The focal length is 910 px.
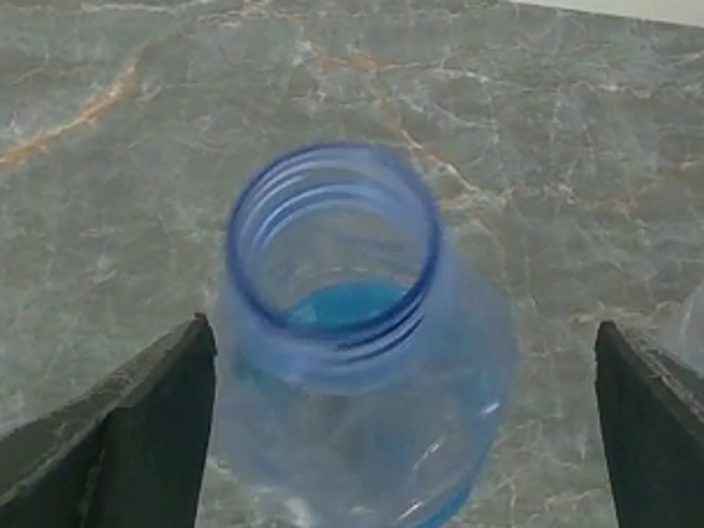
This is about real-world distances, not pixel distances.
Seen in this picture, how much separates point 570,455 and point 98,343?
0.585 feet

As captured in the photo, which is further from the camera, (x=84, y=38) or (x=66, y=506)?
(x=84, y=38)

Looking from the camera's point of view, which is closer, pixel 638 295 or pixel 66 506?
pixel 66 506

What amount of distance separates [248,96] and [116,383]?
0.28 m

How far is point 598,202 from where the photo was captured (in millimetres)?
359

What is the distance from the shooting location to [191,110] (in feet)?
1.24

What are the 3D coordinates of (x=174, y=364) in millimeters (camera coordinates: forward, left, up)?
(127, 24, -14)

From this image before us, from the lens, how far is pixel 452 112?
375 mm

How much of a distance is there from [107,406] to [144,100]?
0.29m

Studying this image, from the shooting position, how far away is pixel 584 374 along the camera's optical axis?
0.33 m

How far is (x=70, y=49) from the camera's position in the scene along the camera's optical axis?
39.2cm

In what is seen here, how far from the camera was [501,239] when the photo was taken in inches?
13.95

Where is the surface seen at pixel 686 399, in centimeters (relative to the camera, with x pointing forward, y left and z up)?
(10.6, -4.0, -1.6)

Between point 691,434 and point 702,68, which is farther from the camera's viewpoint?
point 702,68

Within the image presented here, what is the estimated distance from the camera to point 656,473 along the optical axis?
11.2 centimetres

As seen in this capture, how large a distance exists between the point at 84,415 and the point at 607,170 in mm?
295

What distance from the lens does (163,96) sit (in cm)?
38.2

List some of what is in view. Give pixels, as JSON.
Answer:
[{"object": "blue-tinted bottle", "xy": [355, 360]}]
